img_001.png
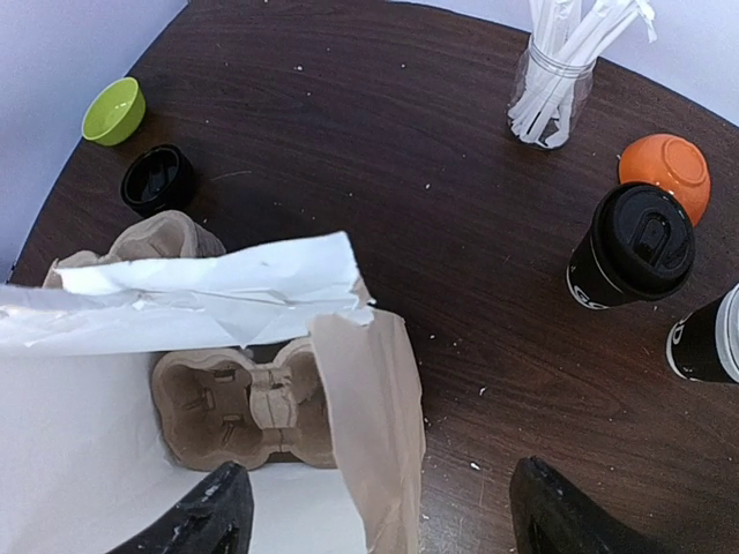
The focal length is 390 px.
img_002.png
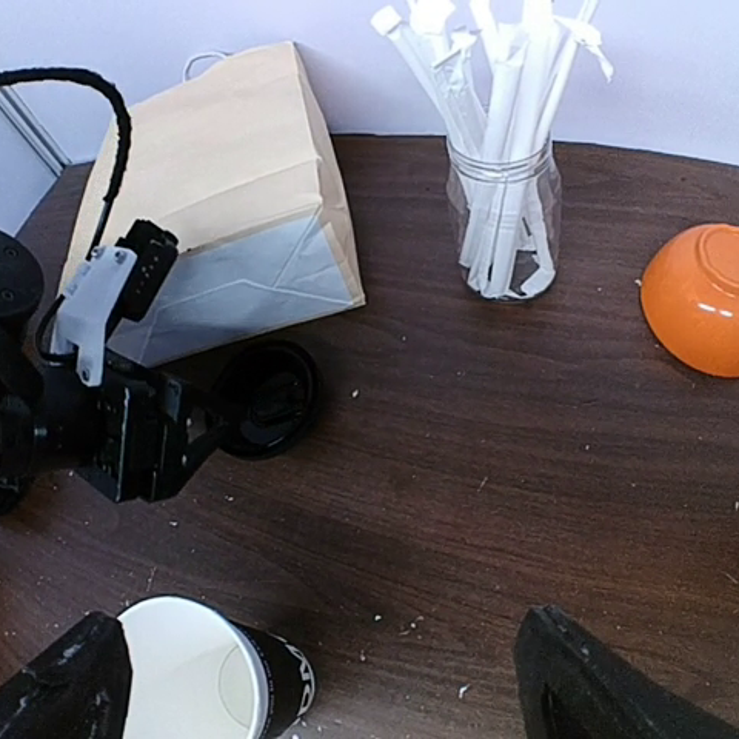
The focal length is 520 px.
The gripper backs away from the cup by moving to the right.
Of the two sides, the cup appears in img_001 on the right.
